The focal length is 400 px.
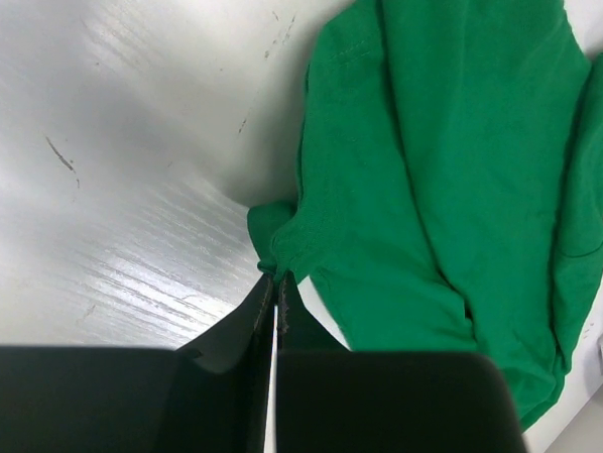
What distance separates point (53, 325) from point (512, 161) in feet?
0.919

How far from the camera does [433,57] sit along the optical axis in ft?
0.596

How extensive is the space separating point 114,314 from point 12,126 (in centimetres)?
8.5

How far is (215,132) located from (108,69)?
0.044 metres

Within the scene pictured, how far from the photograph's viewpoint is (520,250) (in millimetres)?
327

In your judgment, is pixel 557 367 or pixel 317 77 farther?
pixel 557 367

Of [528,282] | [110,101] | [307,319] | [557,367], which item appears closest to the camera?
[307,319]

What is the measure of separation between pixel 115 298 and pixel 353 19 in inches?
6.11

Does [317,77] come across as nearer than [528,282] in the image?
Yes

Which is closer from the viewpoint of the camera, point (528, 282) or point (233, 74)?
point (233, 74)

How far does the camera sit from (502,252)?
310 millimetres

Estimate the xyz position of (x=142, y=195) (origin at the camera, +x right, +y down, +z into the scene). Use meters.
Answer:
(-0.063, -0.012, 0.155)

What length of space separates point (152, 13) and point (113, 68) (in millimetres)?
22

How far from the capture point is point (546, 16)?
0.687ft

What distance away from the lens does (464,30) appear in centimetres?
19.2

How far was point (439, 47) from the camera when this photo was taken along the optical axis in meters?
0.180

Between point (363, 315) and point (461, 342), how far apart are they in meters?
0.110

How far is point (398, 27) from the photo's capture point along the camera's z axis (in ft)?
0.562

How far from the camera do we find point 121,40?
0.130 m

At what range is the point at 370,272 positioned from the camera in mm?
241

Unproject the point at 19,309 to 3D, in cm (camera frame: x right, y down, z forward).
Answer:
(-10.9, 3.2, 14.9)

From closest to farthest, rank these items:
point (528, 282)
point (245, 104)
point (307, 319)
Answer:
point (307, 319), point (245, 104), point (528, 282)

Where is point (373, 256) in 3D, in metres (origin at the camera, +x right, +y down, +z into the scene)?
(0.043, 0.018, 0.236)
